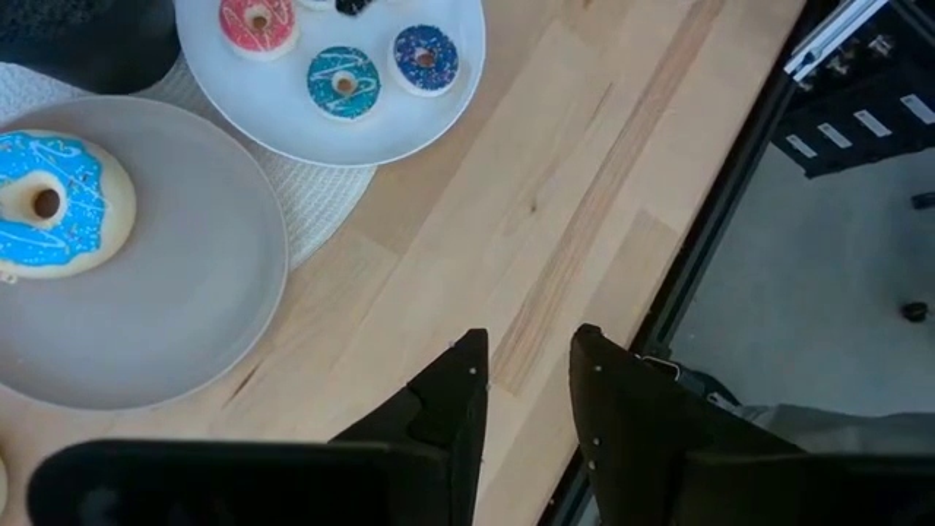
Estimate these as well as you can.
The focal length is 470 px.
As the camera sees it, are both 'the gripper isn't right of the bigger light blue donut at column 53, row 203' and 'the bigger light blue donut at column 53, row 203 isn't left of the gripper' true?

No

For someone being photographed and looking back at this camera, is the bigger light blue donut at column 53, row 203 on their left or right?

Right

